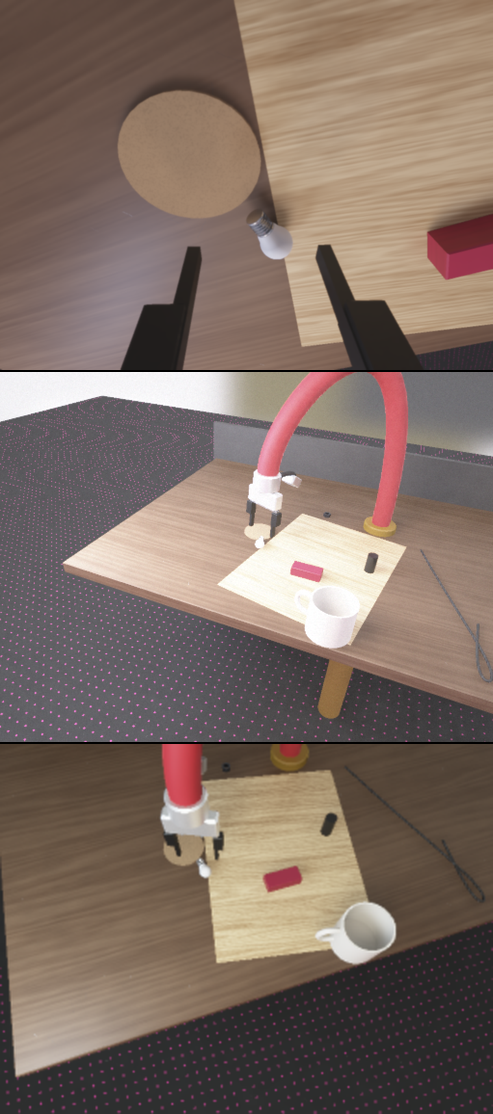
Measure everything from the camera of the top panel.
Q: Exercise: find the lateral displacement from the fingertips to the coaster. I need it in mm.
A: It's 41 mm to the left.
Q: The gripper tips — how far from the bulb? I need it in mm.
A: It measures 21 mm.
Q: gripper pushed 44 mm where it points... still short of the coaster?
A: nope
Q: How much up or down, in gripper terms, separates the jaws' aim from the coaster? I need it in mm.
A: 48 mm up in the tool frame.
